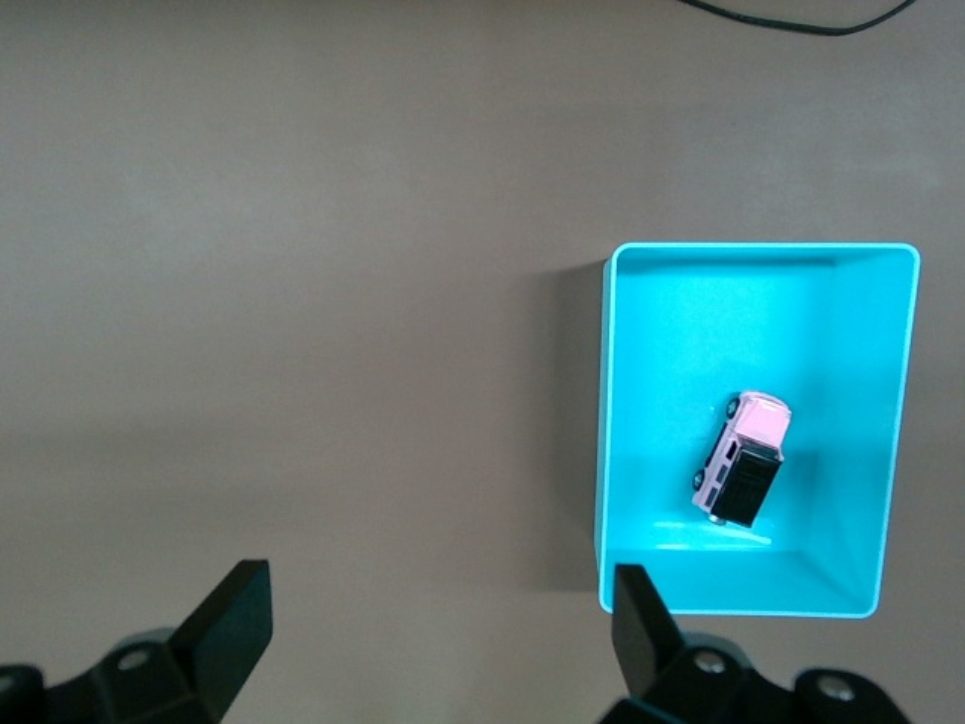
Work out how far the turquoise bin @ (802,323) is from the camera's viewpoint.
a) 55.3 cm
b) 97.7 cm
a)
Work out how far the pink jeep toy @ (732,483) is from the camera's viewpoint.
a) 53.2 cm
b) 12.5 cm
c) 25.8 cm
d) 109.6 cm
a)
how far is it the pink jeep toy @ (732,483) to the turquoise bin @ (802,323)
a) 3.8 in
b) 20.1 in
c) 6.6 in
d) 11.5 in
c)
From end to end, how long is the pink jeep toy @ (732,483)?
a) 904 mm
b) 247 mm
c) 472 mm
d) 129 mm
d)
